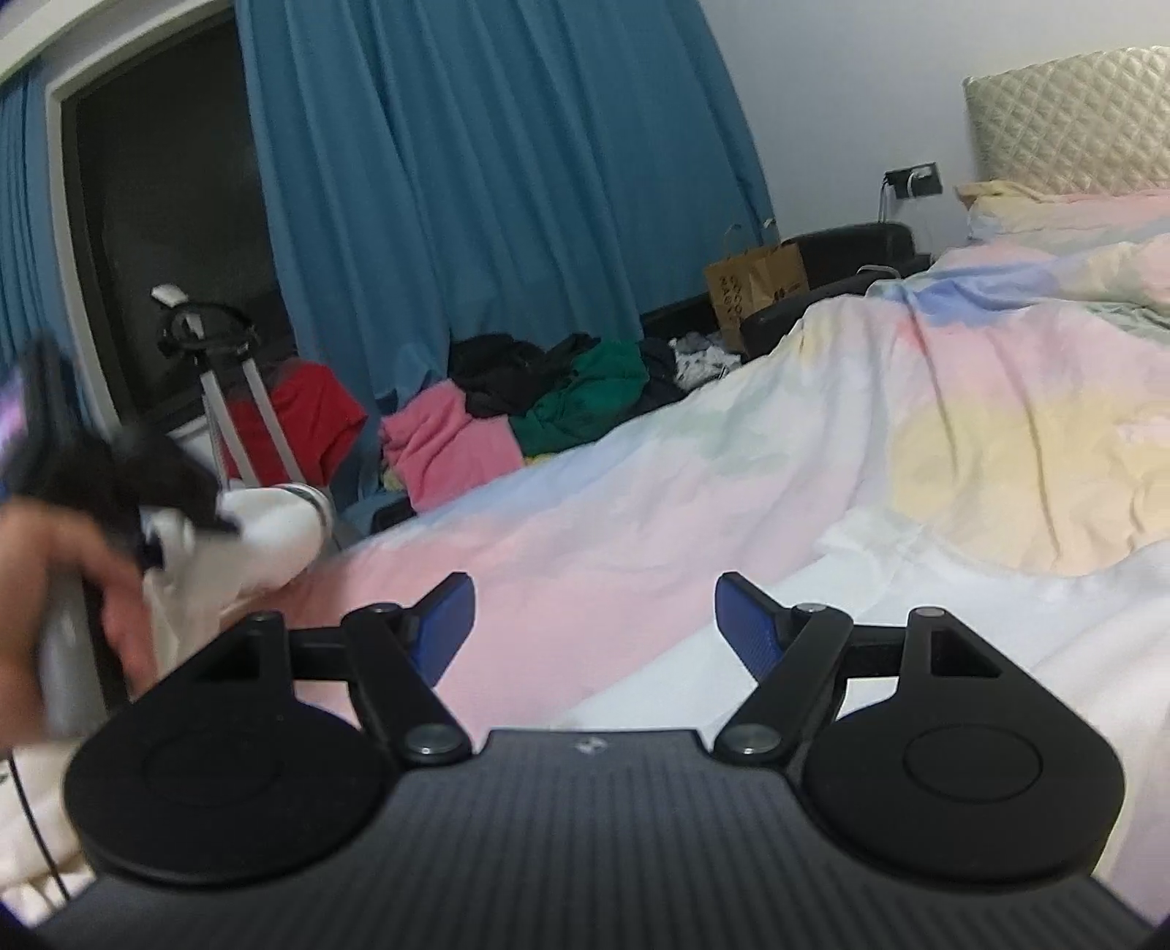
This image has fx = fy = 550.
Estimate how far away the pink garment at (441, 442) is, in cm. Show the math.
Real size ≈ 31.7 cm
Edge pixels: (392, 466), (499, 416)
Apparent size = √((499 - 392)² + (466 - 416)²) = 118 px
Distance = focal length × real size / apparent size = 550 × 31.7 / 118 = 147.8 cm
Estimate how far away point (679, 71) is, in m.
1.686
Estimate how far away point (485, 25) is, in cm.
138.5
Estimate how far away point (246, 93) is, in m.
1.158
